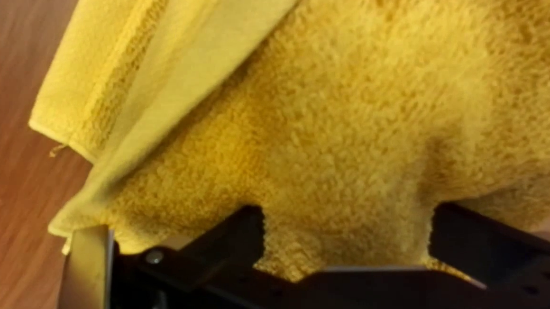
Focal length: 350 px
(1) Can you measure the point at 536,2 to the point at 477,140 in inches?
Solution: In the real scene, the point at 536,2 and the point at 477,140 are separated by 1.8 inches, point to point.
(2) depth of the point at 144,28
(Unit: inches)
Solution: In this image, the depth of the point at 144,28 is roughly 4.8 inches.
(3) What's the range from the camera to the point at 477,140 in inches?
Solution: From the lens, the point at 477,140 is about 4.7 inches away.
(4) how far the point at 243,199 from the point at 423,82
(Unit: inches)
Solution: The real-world distance between the point at 243,199 and the point at 423,82 is approximately 3.0 inches.
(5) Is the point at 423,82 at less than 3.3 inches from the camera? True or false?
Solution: false
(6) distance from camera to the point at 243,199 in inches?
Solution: The distance between the lens and the point at 243,199 is 5.3 inches.
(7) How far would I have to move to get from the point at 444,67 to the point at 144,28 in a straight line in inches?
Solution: The real-world distance between the point at 444,67 and the point at 144,28 is approximately 4.0 inches.
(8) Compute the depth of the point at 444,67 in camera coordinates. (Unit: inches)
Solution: Along the camera's viewing axis, the point at 444,67 is 4.4 inches out.
